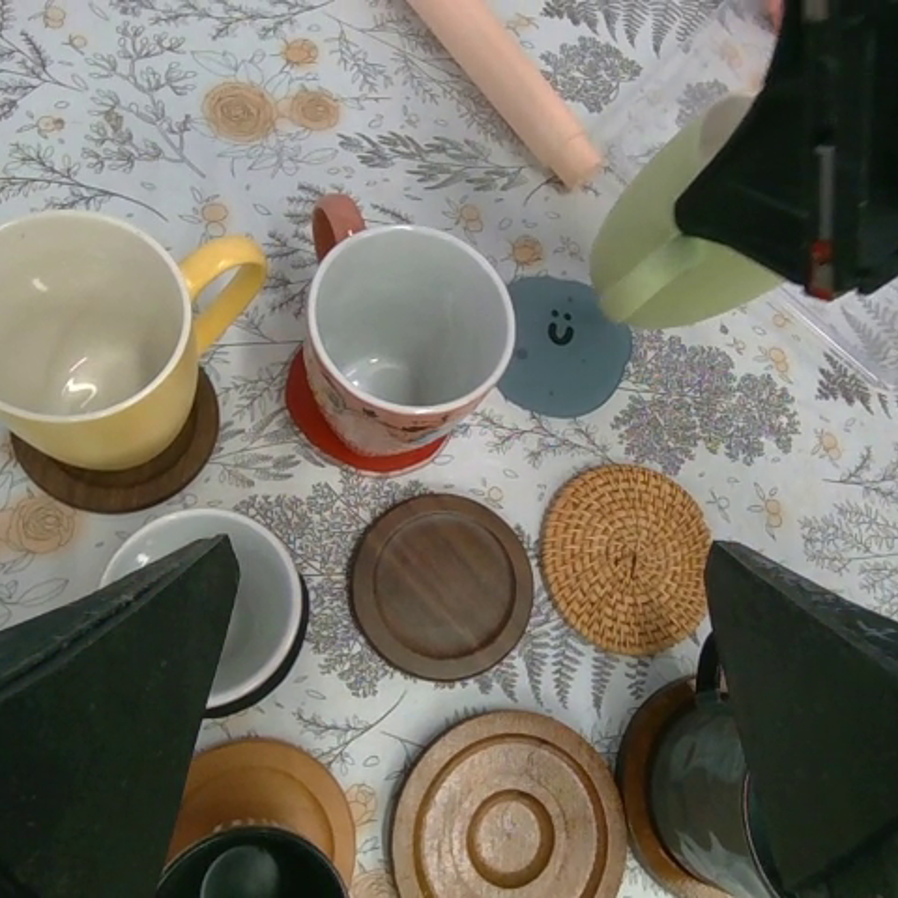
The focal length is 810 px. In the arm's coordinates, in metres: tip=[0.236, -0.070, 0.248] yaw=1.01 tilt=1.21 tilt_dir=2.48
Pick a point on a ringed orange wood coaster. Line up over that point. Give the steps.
Ringed orange wood coaster: at (511, 812)
Where the gripper would land: (338, 657)
Gap right in the image ~ 0.081 m
Gap up in the image ~ -0.067 m
Image right, in the arm's axes = (cos(yaw), sin(yaw)) = (cos(1.01), sin(1.01)) = (0.532, 0.847)
Image up, in the arm's axes = (-sin(yaw), cos(yaw)) = (-0.847, 0.532)
Move = gap right * image right + gap up * image up = 0.081 * (0.532, 0.847) + (-0.067) * (-0.847, 0.532) = (0.100, 0.033) m
Goal = tip + move = (0.236, -0.070) + (0.100, 0.033) = (0.336, -0.037) m
Distance to move = sqrt(0.100**2 + 0.033**2) = 0.105 m
Already lined up (within 0.02 m)? 0.105 >= 0.02, so no
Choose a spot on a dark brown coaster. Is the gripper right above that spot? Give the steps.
Dark brown coaster: at (444, 580)
Where the gripper would land: (338, 657)
Gap right in the image ~ 0.048 m
Gap up in the image ~ 0.037 m
Image right, in the arm's axes = (cos(yaw), sin(yaw)) = (cos(1.01), sin(1.01)) = (0.532, 0.847)
Image up, in the arm's axes = (-sin(yaw), cos(yaw)) = (-0.847, 0.532)
Move = gap right * image right + gap up * image up = 0.048 * (0.532, 0.847) + 0.037 * (-0.847, 0.532) = (-0.006, 0.060) m
Goal = tip + move = (0.236, -0.070) + (-0.006, 0.060) = (0.230, -0.010) m
Distance to move = sqrt((-0.006)**2 + 0.060**2) = 0.060 m
Lined up (within 0.02 m)? 0.060 >= 0.02, so no
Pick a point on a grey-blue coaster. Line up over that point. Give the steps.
Grey-blue coaster: at (571, 345)
Where the gripper would land: (338, 657)
Gap right in the image ~ 0.118 m
Gap up in the image ~ 0.172 m
Image right, in the arm's axes = (cos(yaw), sin(yaw)) = (cos(1.01), sin(1.01)) = (0.532, 0.847)
Image up, in the arm's axes = (-sin(yaw), cos(yaw)) = (-0.847, 0.532)
Move = gap right * image right + gap up * image up = 0.118 * (0.532, 0.847) + 0.172 * (-0.847, 0.532) = (-0.083, 0.191) m
Goal = tip + move = (0.236, -0.070) + (-0.083, 0.191) = (0.153, 0.121) m
Distance to move = sqrt((-0.083)**2 + 0.191**2) = 0.208 m
Already lined up (within 0.02 m)? 0.208 >= 0.02, so no
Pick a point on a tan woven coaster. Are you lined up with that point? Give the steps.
Tan woven coaster: at (625, 537)
Where the gripper would land: (338, 657)
Gap right in the image ~ 0.143 m
Gap up in the image ~ 0.064 m
Image right, in the arm's axes = (cos(yaw), sin(yaw)) = (cos(1.01), sin(1.01)) = (0.532, 0.847)
Image up, in the arm's axes = (-sin(yaw), cos(yaw)) = (-0.847, 0.532)
Move = gap right * image right + gap up * image up = 0.143 * (0.532, 0.847) + 0.064 * (-0.847, 0.532) = (0.022, 0.155) m
Goal = tip + move = (0.236, -0.070) + (0.022, 0.155) = (0.258, 0.085) m
Distance to move = sqrt(0.022**2 + 0.155**2) = 0.157 m
Lined up (within 0.02 m)? 0.157 >= 0.02, so no
